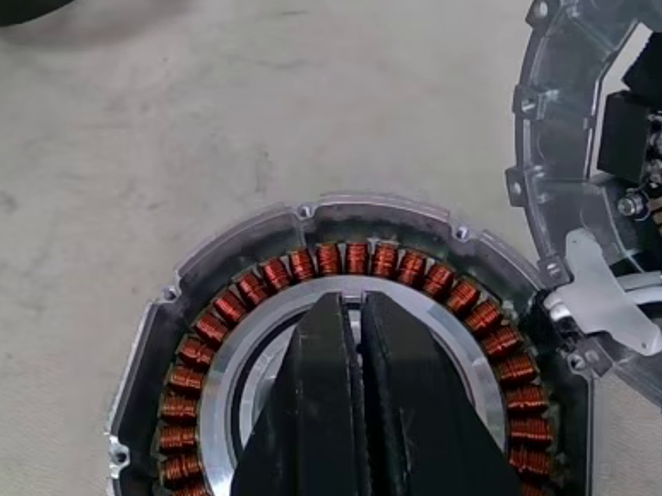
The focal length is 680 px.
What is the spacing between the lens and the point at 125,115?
19.3 cm

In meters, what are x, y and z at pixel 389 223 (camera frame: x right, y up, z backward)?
(0.012, 0.006, -0.146)

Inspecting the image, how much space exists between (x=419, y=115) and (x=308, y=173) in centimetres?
3.4

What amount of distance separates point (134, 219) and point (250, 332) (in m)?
0.061

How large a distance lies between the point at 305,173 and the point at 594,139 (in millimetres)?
81

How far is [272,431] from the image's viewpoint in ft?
0.241

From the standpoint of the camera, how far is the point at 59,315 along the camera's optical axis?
0.168m

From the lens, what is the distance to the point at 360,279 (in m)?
0.140

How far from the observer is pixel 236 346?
5.32 inches

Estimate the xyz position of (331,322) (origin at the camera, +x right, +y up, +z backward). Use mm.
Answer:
(0, -10, -91)

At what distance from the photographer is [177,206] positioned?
179 mm

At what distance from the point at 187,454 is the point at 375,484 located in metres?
0.068

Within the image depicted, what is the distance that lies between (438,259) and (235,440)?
55 mm

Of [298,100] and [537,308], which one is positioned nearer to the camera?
[537,308]

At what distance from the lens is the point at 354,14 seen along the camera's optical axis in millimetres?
204

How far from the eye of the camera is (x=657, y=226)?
11.2 centimetres

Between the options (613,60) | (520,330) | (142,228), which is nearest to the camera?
(613,60)

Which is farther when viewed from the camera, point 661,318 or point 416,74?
point 416,74

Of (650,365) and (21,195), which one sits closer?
(650,365)

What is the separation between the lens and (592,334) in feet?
0.407

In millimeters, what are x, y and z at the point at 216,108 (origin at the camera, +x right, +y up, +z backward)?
(-33, 41, -193)

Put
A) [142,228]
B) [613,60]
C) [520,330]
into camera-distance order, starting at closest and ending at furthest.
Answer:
[613,60] < [520,330] < [142,228]

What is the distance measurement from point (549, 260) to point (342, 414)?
0.068 m
